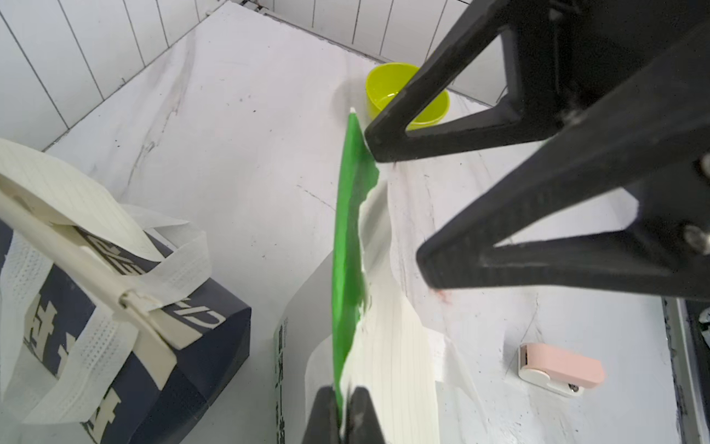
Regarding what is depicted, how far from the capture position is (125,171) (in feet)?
1.273

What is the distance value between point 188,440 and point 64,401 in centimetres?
13.3

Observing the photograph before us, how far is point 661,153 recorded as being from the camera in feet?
0.245

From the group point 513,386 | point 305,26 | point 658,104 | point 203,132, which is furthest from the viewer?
point 305,26

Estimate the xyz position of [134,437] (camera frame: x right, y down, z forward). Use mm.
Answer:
(-107, 96, 180)

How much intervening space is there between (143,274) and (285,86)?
37.6 centimetres

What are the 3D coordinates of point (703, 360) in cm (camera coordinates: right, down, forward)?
(35.8, 13.2, 40.9)

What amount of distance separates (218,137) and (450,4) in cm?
39.9

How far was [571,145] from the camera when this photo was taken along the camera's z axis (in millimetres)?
84

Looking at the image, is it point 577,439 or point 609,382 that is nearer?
point 577,439

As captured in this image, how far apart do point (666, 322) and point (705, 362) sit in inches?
1.74

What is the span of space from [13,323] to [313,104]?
39.1 cm

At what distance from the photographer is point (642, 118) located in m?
0.076

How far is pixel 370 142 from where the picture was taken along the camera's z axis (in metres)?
0.137

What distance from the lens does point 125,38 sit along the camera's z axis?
44.5 centimetres

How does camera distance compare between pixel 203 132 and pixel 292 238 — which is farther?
pixel 203 132

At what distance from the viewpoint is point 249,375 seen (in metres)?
0.320

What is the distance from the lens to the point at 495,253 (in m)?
0.102

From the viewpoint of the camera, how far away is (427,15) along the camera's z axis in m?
0.579

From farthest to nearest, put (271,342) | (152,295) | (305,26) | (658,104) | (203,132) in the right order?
(305,26) > (203,132) > (271,342) > (152,295) > (658,104)

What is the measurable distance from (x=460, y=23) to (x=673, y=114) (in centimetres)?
7.6

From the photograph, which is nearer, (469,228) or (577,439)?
(469,228)

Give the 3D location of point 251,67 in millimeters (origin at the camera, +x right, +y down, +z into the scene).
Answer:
(-148, -208, 510)
